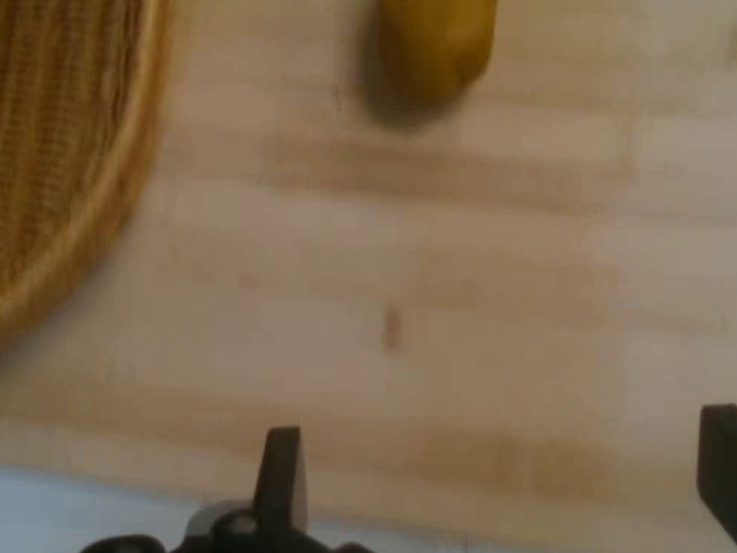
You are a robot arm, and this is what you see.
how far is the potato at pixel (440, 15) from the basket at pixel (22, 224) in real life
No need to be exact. 21 cm
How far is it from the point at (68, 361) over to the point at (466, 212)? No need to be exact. 20 cm
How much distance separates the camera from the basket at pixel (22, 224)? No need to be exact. 42 cm
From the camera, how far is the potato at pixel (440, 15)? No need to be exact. 37 cm
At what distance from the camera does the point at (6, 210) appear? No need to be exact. 42 cm
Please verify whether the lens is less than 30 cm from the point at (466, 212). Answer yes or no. no
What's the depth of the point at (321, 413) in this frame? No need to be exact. 41 cm
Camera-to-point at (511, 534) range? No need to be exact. 39 cm
